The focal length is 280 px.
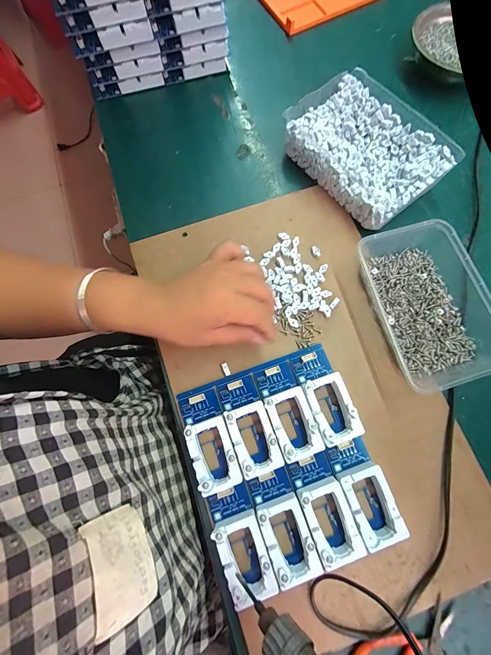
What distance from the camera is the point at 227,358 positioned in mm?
302

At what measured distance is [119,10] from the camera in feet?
1.03

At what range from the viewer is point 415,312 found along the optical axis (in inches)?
12.06

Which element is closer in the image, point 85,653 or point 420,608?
point 85,653

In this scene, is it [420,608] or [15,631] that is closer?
[15,631]

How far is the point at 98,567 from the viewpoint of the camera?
157mm

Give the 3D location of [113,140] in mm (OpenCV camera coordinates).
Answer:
(-180, -254, 382)

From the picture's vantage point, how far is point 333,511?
26.7 cm

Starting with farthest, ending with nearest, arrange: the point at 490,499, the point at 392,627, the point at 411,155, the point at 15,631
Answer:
the point at 411,155, the point at 490,499, the point at 392,627, the point at 15,631

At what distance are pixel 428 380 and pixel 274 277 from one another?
0.620 feet

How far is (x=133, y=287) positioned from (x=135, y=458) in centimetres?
14.8

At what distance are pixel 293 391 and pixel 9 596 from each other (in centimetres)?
22.4

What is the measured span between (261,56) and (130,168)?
26.2 cm

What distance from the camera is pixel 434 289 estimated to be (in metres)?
0.31

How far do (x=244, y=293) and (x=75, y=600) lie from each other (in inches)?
8.39

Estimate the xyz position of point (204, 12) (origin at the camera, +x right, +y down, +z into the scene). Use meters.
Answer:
(-0.049, -0.374, 0.334)

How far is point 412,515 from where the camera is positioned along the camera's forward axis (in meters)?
0.26

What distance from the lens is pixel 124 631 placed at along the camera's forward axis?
161 millimetres

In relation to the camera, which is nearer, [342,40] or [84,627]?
[84,627]

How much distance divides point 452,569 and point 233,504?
0.20m

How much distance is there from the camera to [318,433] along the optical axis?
26.6 centimetres

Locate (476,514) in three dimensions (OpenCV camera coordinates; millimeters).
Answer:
(218, 176, 264)

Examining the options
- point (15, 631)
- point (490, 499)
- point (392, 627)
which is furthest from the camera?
point (490, 499)
